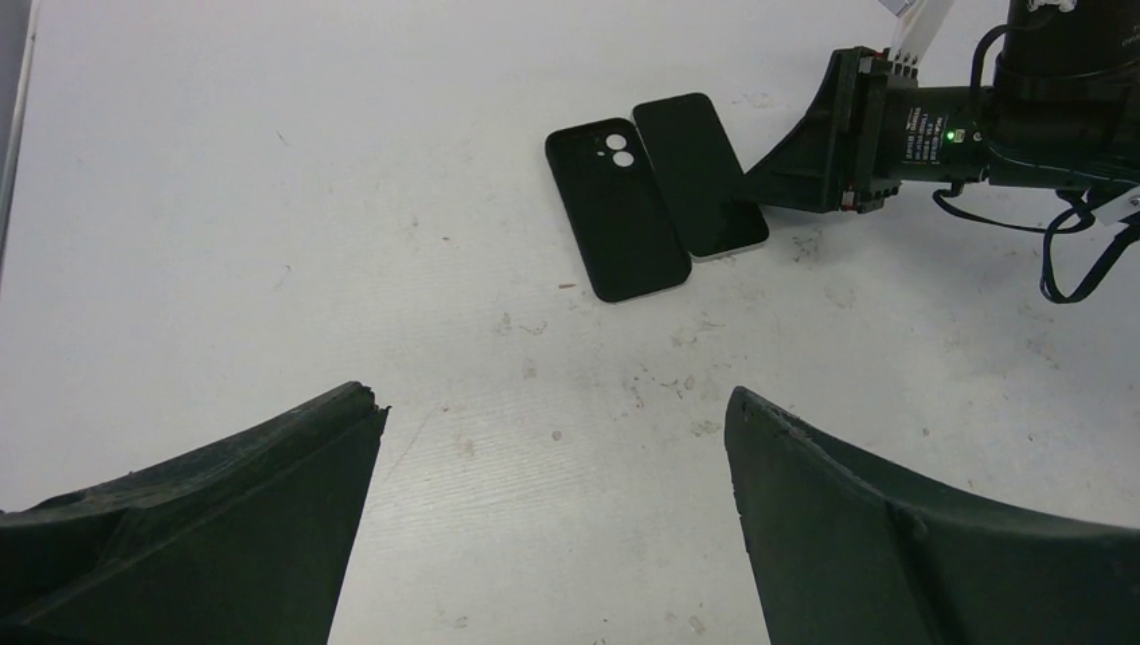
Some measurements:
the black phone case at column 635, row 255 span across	7.4 centimetres
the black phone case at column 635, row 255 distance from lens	43.5 centimetres
